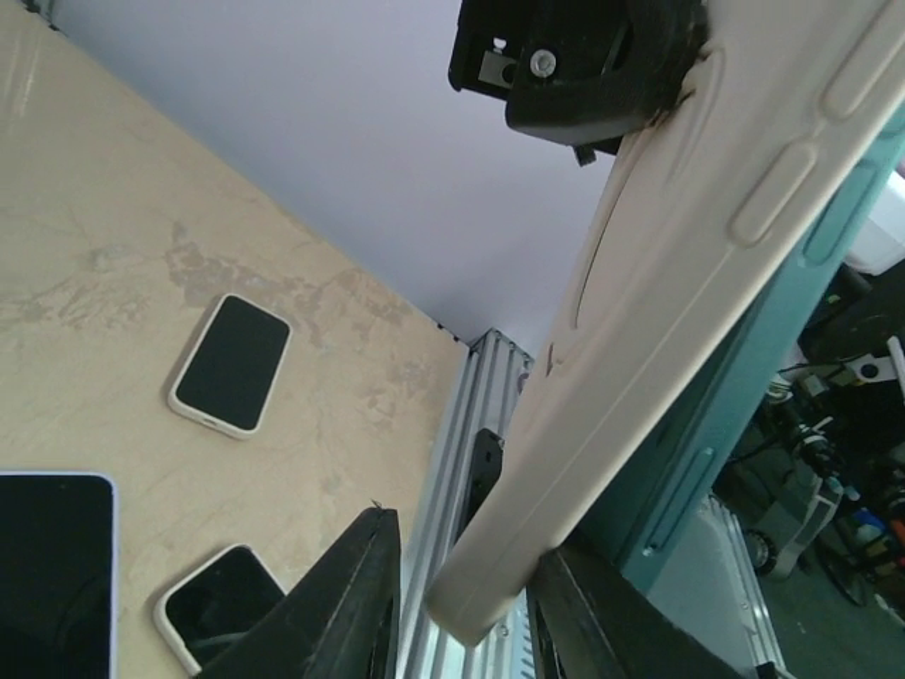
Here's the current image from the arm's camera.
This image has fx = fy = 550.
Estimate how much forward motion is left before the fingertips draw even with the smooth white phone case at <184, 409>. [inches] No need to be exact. 12 inches
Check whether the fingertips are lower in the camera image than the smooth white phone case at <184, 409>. yes
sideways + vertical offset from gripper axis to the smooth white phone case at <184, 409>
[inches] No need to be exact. left by 8 inches, down by 6 inches
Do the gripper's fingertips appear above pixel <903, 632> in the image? yes
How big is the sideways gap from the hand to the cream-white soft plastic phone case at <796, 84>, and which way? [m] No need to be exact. right by 0.03 metres
